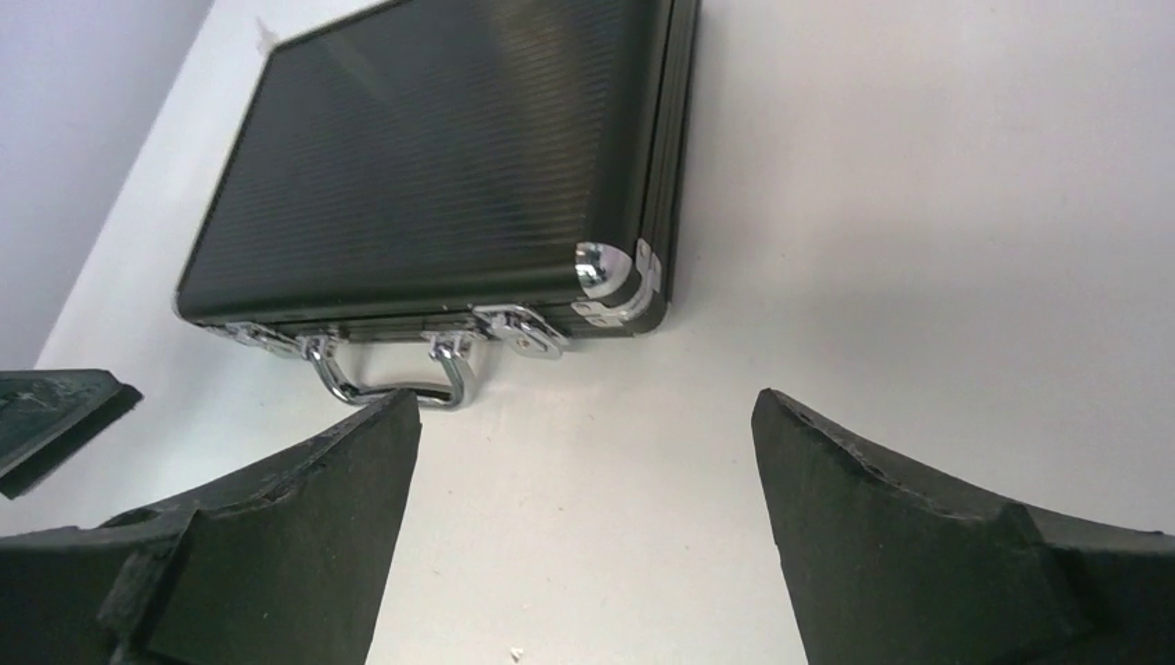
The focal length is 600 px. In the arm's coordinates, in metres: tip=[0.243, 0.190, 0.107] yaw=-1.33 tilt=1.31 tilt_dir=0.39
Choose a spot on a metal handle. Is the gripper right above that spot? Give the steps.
Metal handle: pixel (438, 395)
Going straight down, the gripper lands at: (708, 462)
Gap right in the picture ≈ -0.137 m
Gap up in the picture ≈ 0.043 m
Picture right, in the arm's axes = (cos(yaw), sin(yaw)) = (cos(-1.33), sin(-1.33)) = (0.238, -0.971)
Picture up, in the arm's axes = (-sin(yaw), cos(yaw)) = (0.971, 0.238)
Move = gap right · picture right + gap up · picture up = -0.137 · (0.238, -0.971) + 0.043 · (0.971, 0.238) = (0.009, 0.143) m
Target = tip + move = (0.243, 0.190) + (0.009, 0.143) = (0.252, 0.333) m
Distance to move = √(0.009² + 0.143²) = 0.143 m
Lined up (within 0.02 m)? 0.143 ≥ 0.02, so no
